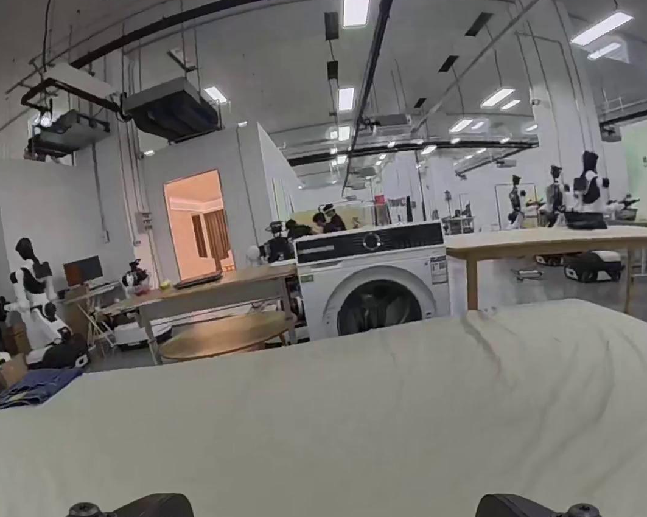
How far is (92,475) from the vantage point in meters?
0.392

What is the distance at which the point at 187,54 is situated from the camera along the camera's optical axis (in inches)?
246.45

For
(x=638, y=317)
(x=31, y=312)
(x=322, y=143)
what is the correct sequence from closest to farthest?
(x=638, y=317) → (x=31, y=312) → (x=322, y=143)

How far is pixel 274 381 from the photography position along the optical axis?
2.263 feet

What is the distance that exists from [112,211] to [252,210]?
2567mm

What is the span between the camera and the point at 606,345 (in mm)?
555

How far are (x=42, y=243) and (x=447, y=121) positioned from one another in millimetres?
8744

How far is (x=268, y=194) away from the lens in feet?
20.778

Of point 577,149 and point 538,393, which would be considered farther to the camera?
point 577,149

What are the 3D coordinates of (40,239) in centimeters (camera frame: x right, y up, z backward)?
(-427.7, 56.9, -419.6)

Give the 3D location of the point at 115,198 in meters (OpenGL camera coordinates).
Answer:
(-3.669, 1.246, -5.516)

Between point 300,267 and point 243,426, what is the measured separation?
33.66 inches

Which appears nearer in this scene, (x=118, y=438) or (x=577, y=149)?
(x=118, y=438)

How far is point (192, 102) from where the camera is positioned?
5081mm

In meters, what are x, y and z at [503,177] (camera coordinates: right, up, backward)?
(4.010, 2.031, -7.201)

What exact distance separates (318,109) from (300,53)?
1522mm

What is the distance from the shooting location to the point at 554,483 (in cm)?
26.1

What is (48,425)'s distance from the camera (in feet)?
1.906

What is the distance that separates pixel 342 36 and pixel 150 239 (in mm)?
5891

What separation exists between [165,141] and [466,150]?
255.32 inches

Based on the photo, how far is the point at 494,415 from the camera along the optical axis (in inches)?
16.51

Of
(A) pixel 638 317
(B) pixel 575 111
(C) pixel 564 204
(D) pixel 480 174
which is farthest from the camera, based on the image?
(D) pixel 480 174

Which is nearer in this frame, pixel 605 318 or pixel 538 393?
pixel 538 393
